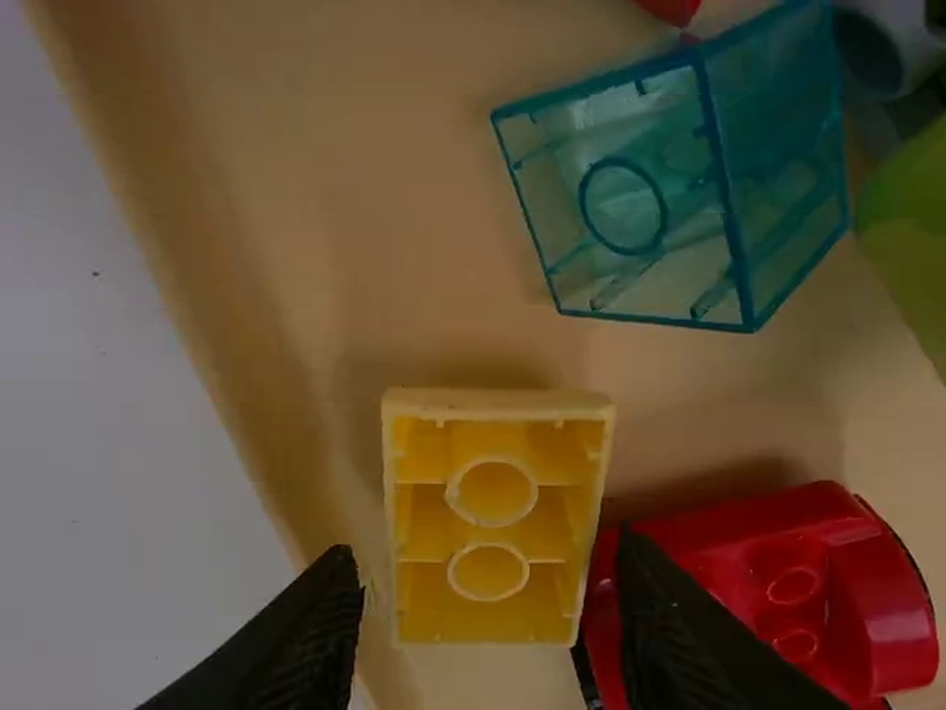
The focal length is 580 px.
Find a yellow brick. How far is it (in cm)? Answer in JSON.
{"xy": [494, 590], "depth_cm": 9.2}
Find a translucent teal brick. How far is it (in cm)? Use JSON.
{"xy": [634, 209], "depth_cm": 7.4}
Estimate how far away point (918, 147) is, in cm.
6.3
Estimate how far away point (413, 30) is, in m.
0.080
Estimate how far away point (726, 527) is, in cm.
10.0
